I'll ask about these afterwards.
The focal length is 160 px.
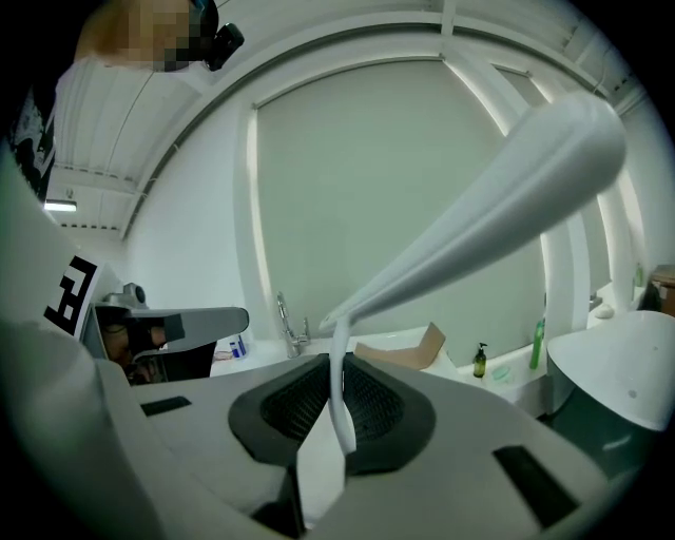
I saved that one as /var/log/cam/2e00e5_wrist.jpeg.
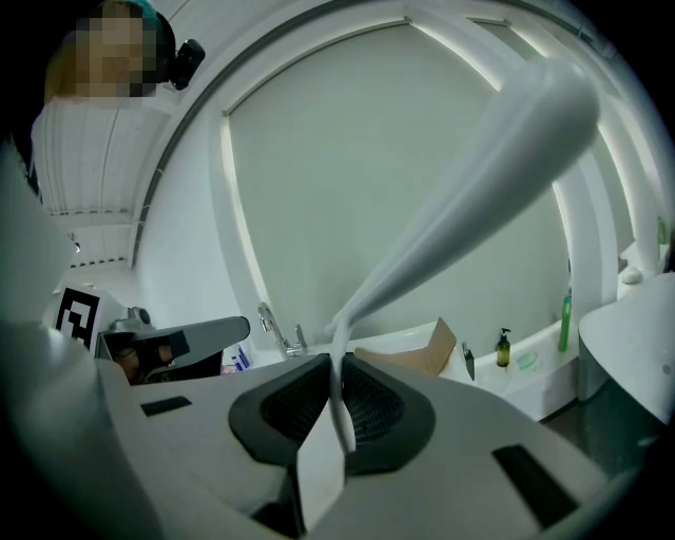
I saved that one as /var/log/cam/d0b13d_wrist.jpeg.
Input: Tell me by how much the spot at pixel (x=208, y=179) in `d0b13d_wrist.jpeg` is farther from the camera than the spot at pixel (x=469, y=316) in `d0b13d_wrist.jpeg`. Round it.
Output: 0.14 meters.
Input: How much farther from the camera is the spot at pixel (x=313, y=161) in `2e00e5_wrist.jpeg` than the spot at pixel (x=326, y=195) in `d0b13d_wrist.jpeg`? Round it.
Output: 0.13 meters.
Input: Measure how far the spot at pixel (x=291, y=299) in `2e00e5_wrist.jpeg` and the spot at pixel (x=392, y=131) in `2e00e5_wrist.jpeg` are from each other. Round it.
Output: 1.07 meters.
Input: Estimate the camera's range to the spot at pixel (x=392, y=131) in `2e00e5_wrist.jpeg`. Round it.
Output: 0.67 meters.
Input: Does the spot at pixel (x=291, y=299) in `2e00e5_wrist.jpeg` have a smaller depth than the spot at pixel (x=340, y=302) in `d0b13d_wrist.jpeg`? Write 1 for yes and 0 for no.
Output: 0
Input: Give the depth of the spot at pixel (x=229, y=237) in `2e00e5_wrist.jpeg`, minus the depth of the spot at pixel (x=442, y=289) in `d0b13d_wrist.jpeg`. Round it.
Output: 0.16 meters.
